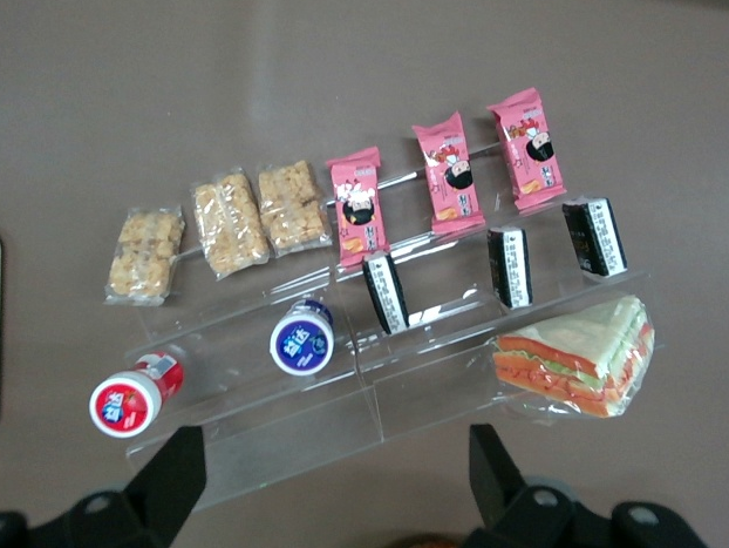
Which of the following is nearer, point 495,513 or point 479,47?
point 495,513

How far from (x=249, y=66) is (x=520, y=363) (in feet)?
1.45

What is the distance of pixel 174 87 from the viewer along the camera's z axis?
528 mm

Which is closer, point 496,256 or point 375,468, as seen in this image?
point 496,256

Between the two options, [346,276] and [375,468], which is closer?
[346,276]

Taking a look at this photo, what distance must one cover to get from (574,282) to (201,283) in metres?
0.46

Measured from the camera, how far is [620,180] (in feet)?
1.82

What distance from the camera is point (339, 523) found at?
59.3cm

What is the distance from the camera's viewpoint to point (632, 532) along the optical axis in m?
0.09

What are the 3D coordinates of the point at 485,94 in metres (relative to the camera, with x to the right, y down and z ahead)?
(0.146, -0.216, 0.540)

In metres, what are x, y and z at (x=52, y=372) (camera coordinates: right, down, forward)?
(-0.387, 0.122, 0.558)

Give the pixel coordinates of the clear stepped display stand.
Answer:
(341, 403)

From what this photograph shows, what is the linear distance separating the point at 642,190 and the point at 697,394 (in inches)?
11.19

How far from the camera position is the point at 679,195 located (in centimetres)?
56.0

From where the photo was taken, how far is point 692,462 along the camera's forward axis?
60.2 cm

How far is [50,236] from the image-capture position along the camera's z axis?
54.1cm

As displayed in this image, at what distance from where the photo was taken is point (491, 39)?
534 mm

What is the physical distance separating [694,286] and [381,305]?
1.439 feet
